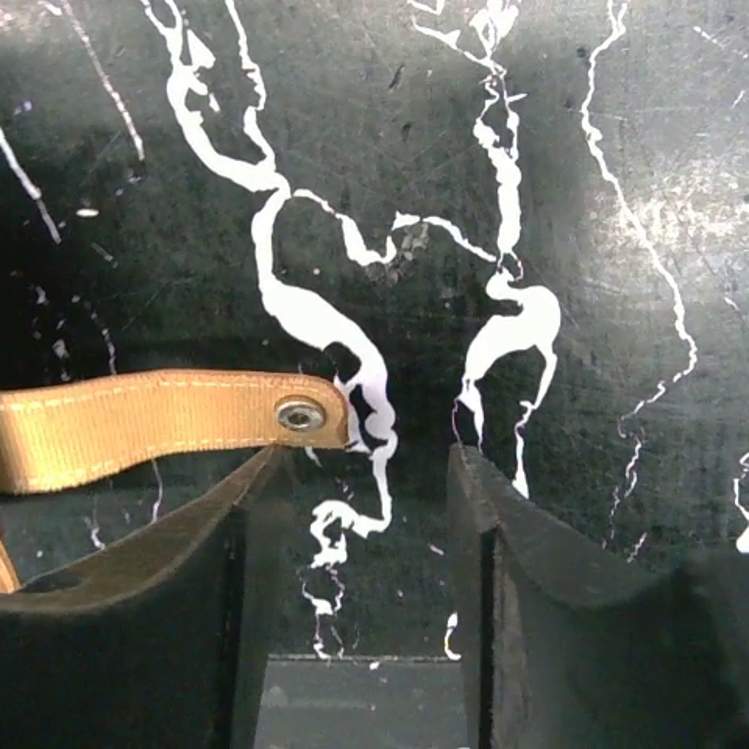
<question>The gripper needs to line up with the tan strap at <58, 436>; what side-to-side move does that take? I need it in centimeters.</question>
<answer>7.4 centimeters left or so.</answer>
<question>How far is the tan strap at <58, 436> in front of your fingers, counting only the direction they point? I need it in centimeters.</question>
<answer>Looks like 1.2 centimeters.</answer>
